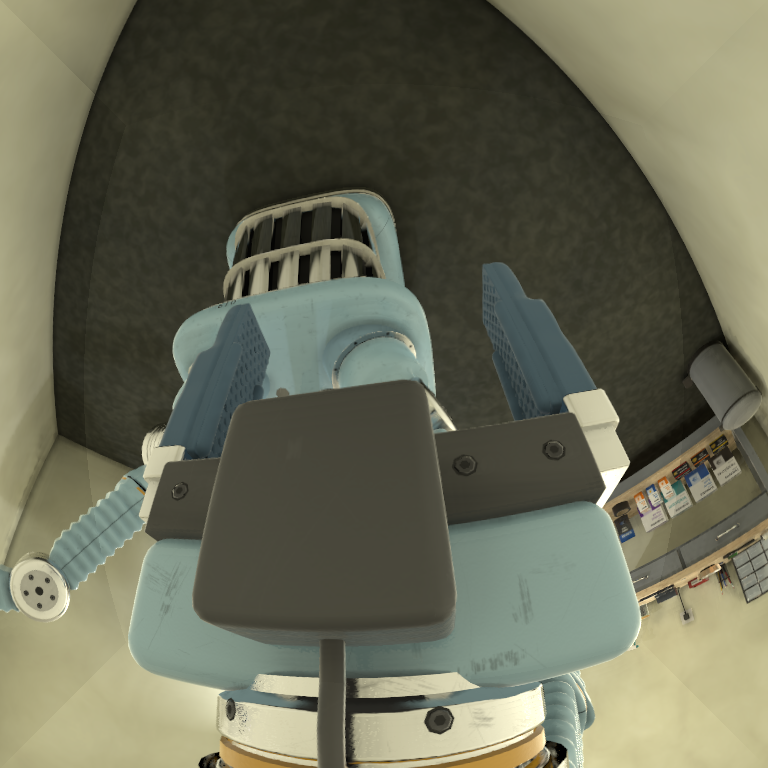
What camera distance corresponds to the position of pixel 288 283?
0.720m

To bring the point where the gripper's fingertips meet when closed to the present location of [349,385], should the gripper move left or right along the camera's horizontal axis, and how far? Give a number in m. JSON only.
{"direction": "left", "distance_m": 0.048}

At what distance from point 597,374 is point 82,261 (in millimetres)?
2059

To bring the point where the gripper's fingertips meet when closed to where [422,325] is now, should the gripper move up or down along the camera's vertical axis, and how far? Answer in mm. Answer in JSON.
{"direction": "up", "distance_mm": 71}

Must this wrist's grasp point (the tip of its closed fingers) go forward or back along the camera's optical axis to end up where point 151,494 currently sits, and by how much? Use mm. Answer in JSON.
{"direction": "back", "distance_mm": 69}

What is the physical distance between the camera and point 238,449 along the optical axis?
0.052m

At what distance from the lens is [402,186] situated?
3.076 feet

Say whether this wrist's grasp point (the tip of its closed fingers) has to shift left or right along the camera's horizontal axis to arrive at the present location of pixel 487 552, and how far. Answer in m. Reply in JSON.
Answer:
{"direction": "right", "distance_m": 0.023}

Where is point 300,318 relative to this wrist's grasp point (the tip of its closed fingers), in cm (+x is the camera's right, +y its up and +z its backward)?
(-13.4, 7.9, -47.1)

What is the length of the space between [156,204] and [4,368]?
78.1 cm

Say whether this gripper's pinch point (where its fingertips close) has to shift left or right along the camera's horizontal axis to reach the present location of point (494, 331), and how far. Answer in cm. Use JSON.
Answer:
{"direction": "right", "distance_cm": 4.8}

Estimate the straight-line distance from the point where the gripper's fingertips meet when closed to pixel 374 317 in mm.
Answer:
480

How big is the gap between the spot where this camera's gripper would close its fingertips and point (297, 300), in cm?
48.7

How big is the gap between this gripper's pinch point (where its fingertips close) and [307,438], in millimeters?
111

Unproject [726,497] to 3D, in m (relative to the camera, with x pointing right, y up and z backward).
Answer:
(2.129, -0.705, -1.622)

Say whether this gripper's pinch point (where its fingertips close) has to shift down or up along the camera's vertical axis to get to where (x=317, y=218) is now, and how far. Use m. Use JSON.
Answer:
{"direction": "up", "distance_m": 0.334}

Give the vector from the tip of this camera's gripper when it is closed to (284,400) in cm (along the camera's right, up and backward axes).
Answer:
(-0.9, -3.3, 9.8)

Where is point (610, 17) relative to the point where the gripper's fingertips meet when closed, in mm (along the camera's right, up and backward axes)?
(373, 562, -176)

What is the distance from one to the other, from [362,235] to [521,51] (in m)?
0.656

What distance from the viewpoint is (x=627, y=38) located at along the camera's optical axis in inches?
13.87
